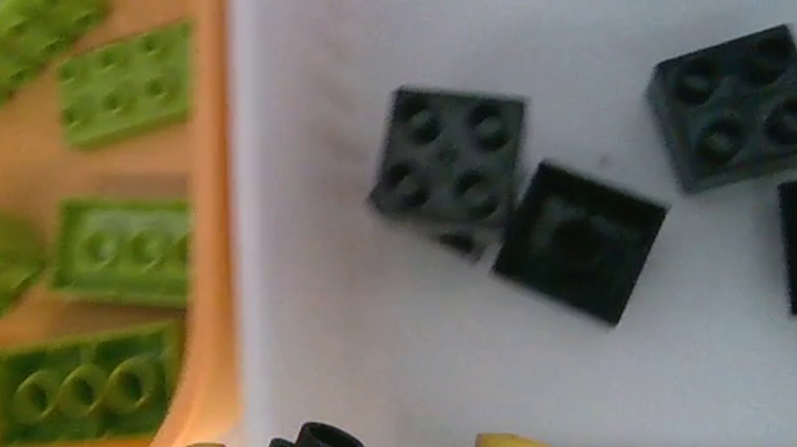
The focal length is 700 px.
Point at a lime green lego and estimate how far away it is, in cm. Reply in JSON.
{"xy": [90, 388], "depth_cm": 20.4}
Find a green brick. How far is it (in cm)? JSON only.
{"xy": [125, 88], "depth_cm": 22.9}
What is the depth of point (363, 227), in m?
0.204
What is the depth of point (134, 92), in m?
0.229
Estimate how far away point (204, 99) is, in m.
0.158
